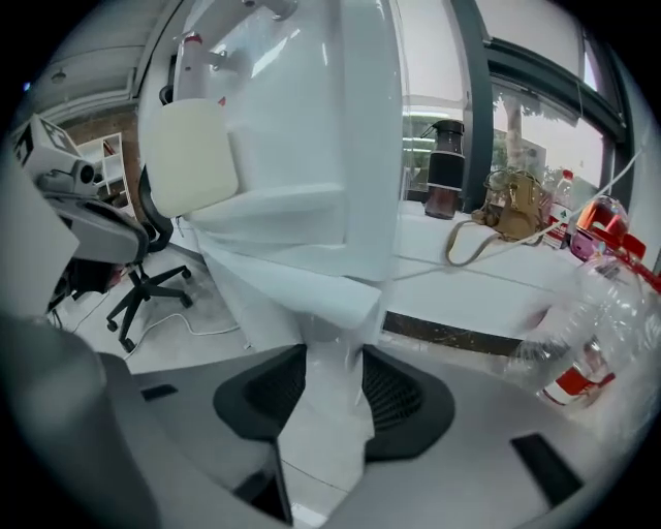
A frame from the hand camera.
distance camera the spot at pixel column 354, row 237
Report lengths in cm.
approximately 9.3 centimeters
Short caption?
Gripper's view of a cluttered windowsill
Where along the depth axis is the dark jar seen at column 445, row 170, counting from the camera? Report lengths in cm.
approximately 31.1 centimeters
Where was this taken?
It was taken indoors, in an office-like room beside a large window.
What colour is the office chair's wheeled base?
The wheeled base is black.
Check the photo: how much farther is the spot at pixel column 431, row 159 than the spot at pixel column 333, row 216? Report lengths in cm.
approximately 22.6 centimeters
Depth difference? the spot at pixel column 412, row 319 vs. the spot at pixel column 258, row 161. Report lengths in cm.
approximately 32.5 centimeters
